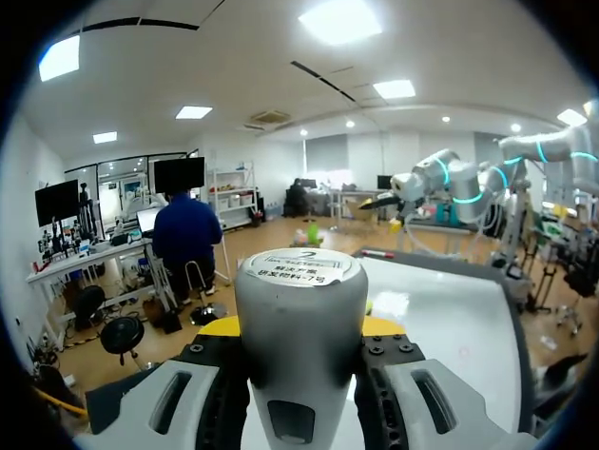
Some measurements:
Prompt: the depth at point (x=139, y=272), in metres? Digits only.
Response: 2.126

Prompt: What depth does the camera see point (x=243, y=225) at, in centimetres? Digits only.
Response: 508.1

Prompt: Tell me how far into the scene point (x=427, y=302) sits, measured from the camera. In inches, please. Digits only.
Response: 17.4

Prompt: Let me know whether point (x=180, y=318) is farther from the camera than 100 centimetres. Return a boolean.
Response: true

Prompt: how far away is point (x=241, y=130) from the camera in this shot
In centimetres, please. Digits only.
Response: 474.4

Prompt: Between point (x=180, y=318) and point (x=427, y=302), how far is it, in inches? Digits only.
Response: 75.9

